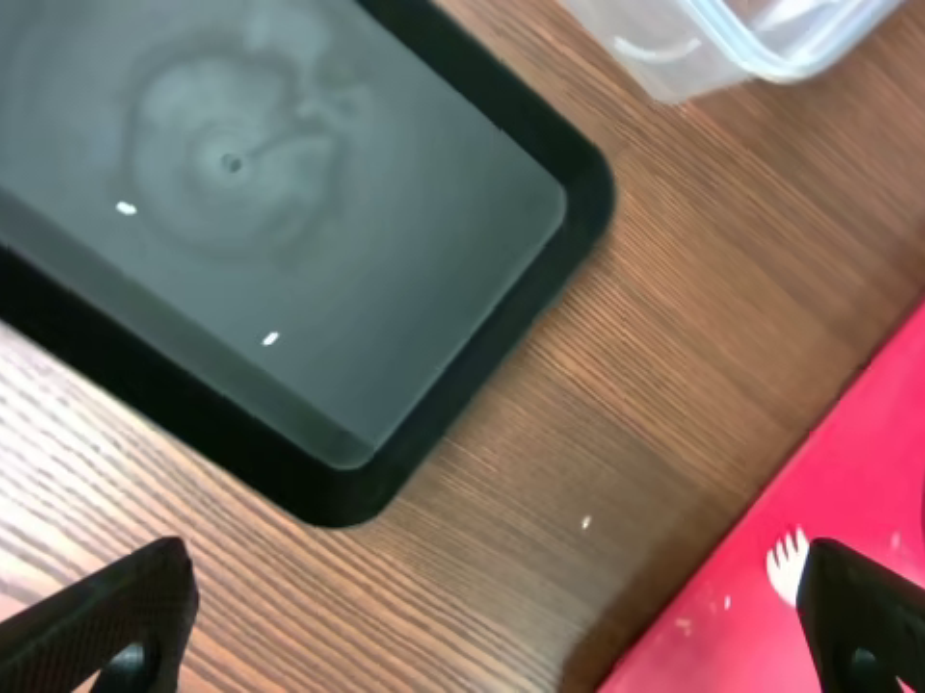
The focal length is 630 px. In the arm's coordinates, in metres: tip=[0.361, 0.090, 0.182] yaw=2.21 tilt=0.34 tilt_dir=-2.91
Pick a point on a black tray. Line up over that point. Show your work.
Black tray: at (234, 214)
Where the gripper would land: (441, 360)
Gap right in the image ~ -0.085 m
Gap up in the image ~ 0.063 m
Image right, in the arm's axes = (cos(yaw), sin(yaw)) = (cos(2.21), sin(2.21)) = (-0.597, 0.803)
Image up, in the arm's axes = (-sin(yaw), cos(yaw)) = (-0.803, -0.597)
Move = gap right * image right + gap up * image up = -0.085 * (-0.597, 0.803) + 0.063 * (-0.803, -0.597) = (0.000, -0.106) m
Goal = tip + move = (0.361, 0.090) + (0.000, -0.106) = (0.361, -0.016) m
Distance to move = sqrt(0.000**2 + (-0.106)**2) = 0.106 m
Already lined up (within 0.02 m)? 0.106 >= 0.02, so no
